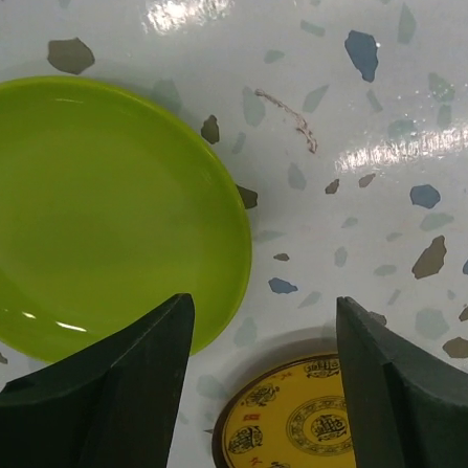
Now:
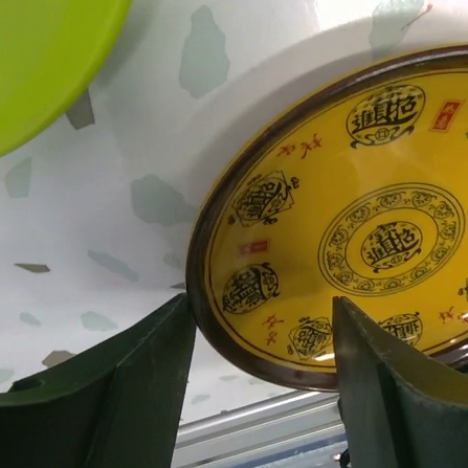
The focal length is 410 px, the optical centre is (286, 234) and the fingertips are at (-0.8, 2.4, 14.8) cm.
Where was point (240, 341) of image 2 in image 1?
out of view
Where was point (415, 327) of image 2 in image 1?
out of view
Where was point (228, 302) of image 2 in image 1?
[232, 445]
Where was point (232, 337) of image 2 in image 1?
out of view
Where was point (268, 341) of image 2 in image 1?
out of view
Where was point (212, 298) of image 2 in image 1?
[226, 443]
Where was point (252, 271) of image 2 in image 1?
[248, 429]
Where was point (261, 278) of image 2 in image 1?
[252, 434]
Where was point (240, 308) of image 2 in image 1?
[237, 450]
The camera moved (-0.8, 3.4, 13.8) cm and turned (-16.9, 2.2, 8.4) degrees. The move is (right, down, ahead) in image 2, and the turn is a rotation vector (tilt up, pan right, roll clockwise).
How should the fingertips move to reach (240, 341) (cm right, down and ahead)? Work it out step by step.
In image 1: out of view, so can't triangulate
Depth by eye ~ 15.8 cm
Right of the camera = (x - centre x) * depth / focal length = (240 - 286) * 15.8 / 410 = -1.8 cm
Down from the camera = (y - centre y) * depth / focal length = (341 - 234) * 15.8 / 410 = 4.1 cm
Offset = (right, down, depth) - fingertips = (-1.8, 4.1, 15.8) - (-0.8, 2.4, 14.8) = (-1.0, 1.7, 1.0) cm
Between the fingers? no
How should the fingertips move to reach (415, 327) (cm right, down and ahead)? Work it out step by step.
In image 1: out of view, so can't triangulate
Depth by eye ~ 18.4 cm
Right of the camera = (x - centre x) * depth / focal length = (415 - 286) * 18.4 / 410 = 5.8 cm
Down from the camera = (y - centre y) * depth / focal length = (327 - 234) * 18.4 / 410 = 4.2 cm
Offset = (right, down, depth) - fingertips = (5.8, 4.2, 18.4) - (-0.8, 2.4, 14.8) = (6.6, 1.8, 3.6) cm
Between the fingers? no
